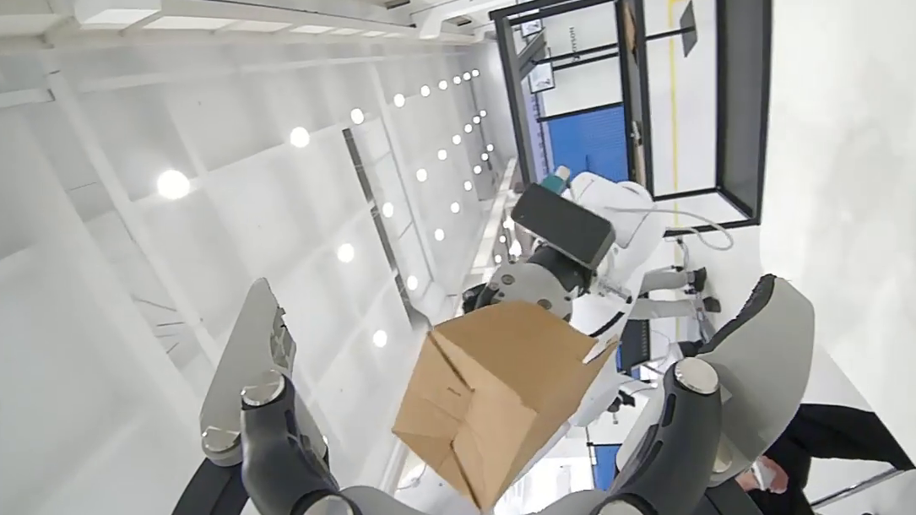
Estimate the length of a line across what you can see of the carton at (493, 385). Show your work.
Physical size ≈ 12.8 cm
Edge pixels: (427, 463), (556, 314)
Size in pixels = √((556 - 427)² + (463 - 314)²) = 197 px
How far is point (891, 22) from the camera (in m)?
0.281
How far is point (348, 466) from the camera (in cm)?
404.4
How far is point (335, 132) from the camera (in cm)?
443.0
